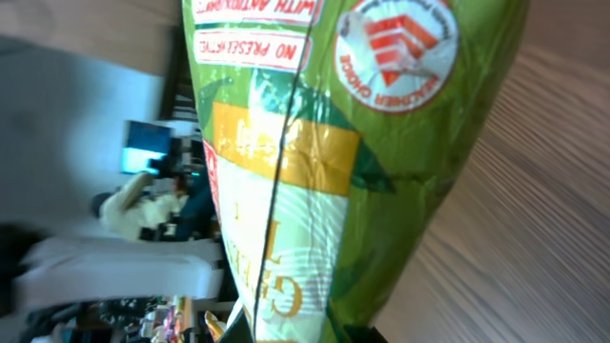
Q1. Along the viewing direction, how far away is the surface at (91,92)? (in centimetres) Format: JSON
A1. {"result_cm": 263.6}

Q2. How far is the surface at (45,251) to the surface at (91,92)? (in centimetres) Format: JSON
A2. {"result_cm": 289.4}

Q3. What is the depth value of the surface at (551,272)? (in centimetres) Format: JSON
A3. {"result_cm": 22.3}

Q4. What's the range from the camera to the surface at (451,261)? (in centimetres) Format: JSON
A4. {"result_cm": 29.6}

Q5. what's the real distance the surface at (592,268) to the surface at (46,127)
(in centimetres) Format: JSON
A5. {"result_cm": 342.9}

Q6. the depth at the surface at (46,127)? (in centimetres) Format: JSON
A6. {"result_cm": 262.5}

